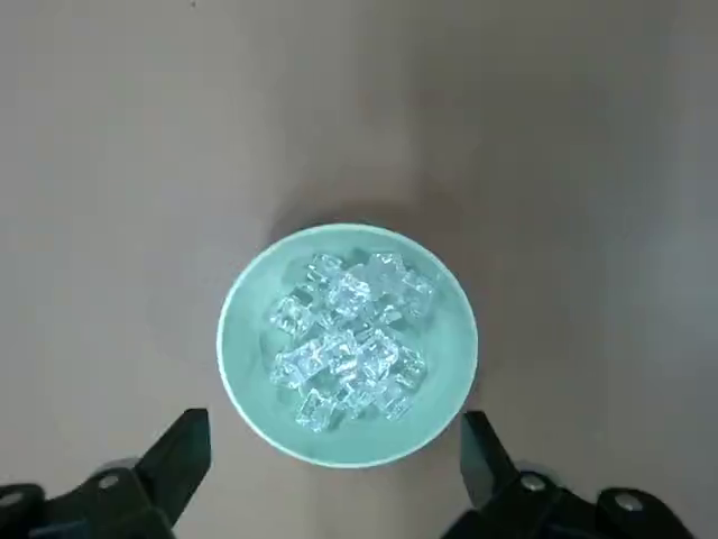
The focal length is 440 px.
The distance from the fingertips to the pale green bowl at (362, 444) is 11.0 cm.
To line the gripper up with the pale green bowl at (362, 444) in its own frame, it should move 0.8 cm right and 6.0 cm down.
